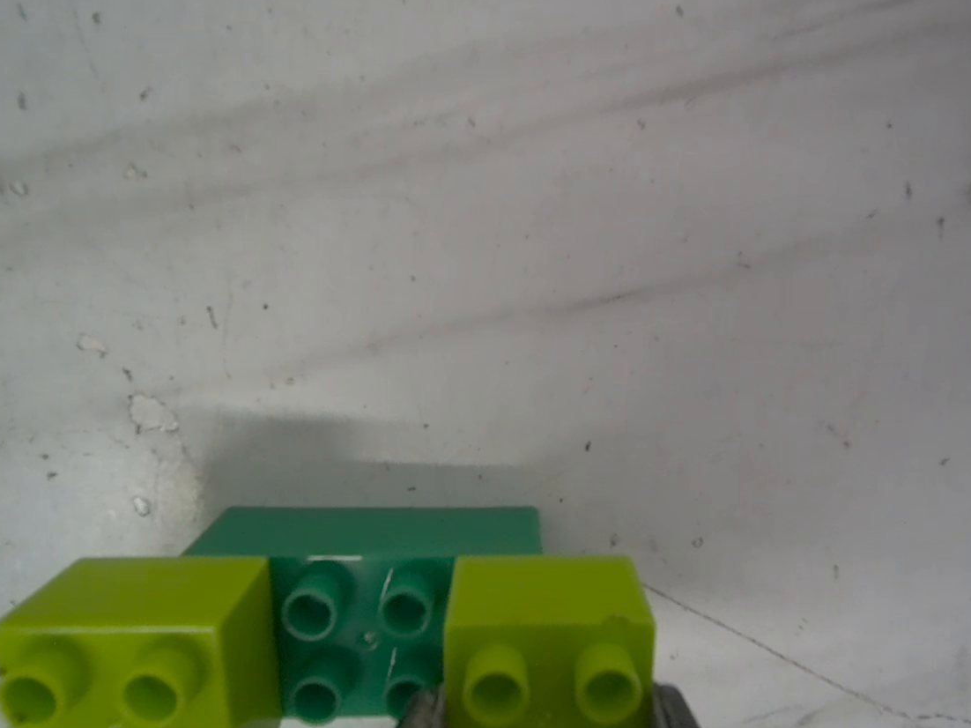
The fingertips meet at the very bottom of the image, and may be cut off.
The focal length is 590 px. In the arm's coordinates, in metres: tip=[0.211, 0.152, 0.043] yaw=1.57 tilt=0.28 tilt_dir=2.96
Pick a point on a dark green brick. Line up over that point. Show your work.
Dark green brick: pixel (364, 535)
Going straight down, the gripper lands at: (557, 721)
Offset right in the picture ≈ -0.034 m
Offset up in the picture ≈ 0.023 m
Picture right, in the arm's axes = (cos(yaw), sin(yaw)) = (cos(1.57), sin(1.57)) = (0.001, 1.000)
Picture up, in the arm's axes = (-sin(yaw), cos(yaw)) = (-1.000, 0.001)
Move = offset right × picture right + offset up × picture up = -0.034 × (0.001, 1.000) + 0.023 × (-1.000, 0.001) = (-0.023, -0.034) m
Goal = tip + move = (0.211, 0.152) + (-0.023, -0.034) = (0.188, 0.118) m
Length of the move = √((-0.023)² + (-0.034)²) = 0.041 m
Lined up before moving (within 0.02 m)? 0.041 ≥ 0.02, so no
